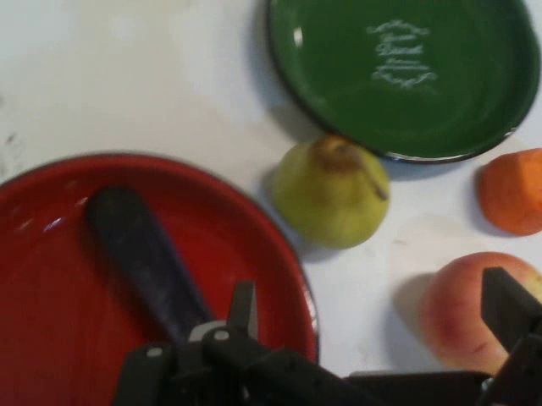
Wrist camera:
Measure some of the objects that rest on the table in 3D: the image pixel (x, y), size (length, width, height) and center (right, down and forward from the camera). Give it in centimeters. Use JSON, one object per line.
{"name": "green pear", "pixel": [331, 189], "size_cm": [7.3, 5.9, 9.2], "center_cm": [3.9, -0.2, 33.3]}

